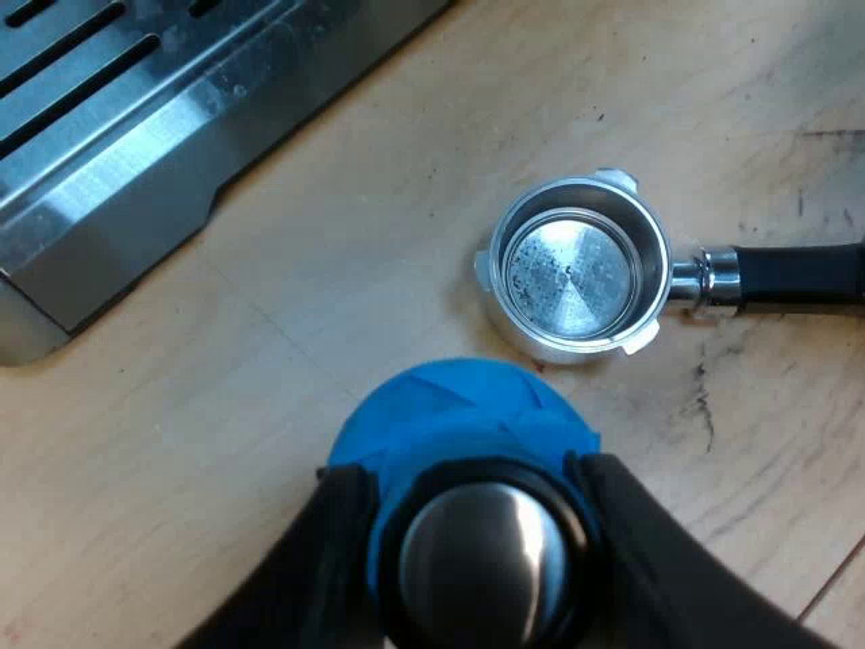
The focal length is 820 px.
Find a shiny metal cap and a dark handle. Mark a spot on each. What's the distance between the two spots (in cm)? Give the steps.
Shiny metal cap: at (484, 567), depth ≈ 8.9 cm
Dark handle: at (785, 280), depth ≈ 28.5 cm
Offset in the image plane ≈ 12.3 cm
Depth offset = 28.5 - 8.9 = 19.6 cm
Straight-line distance = sqrt(offset in the image plane^2 + depth offset^2) = sqrt(12.3^2 + 19.6^2) = 23.1 cm
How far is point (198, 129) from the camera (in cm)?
24.6
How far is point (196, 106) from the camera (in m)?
0.245
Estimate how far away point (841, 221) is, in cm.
32.3
